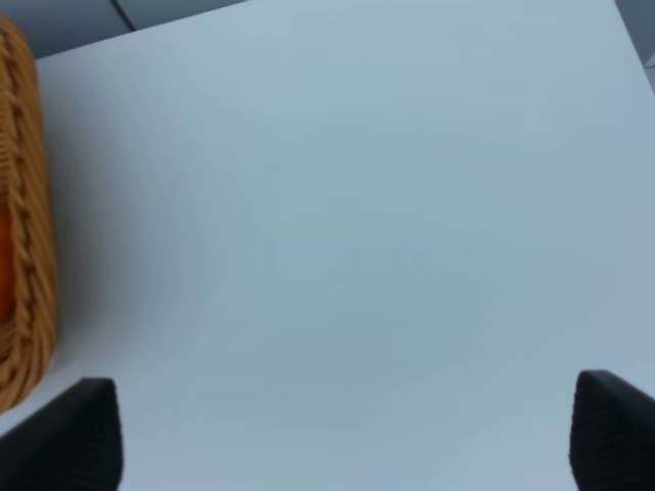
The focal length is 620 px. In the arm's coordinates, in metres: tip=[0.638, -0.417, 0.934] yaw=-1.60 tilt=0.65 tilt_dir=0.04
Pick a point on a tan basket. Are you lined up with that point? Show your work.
Tan basket: pixel (27, 236)
Spot straight below the gripper: (342, 403)
Gap right in the picture: about -0.141 m
Gap up in the picture: about 0.074 m
Picture right, in the arm's axes = (cos(yaw), sin(yaw)) = (cos(-1.60), sin(-1.60)) = (-0.029, -1.000)
Picture up, in the arm's axes = (-sin(yaw), cos(yaw)) = (1.000, -0.029)
Move = gap right * picture right + gap up * picture up = -0.141 * (-0.029, -1.000) + 0.074 * (1.000, -0.029) = (0.078, 0.139) m
Target = tip + move = (0.638, -0.417) + (0.078, 0.139) = (0.716, -0.278) m
Length of the move = sqrt(0.078^2 + 0.139^2) = 0.159 m
Lined up (within 0.02 m)? 0.159 >= 0.02, so no
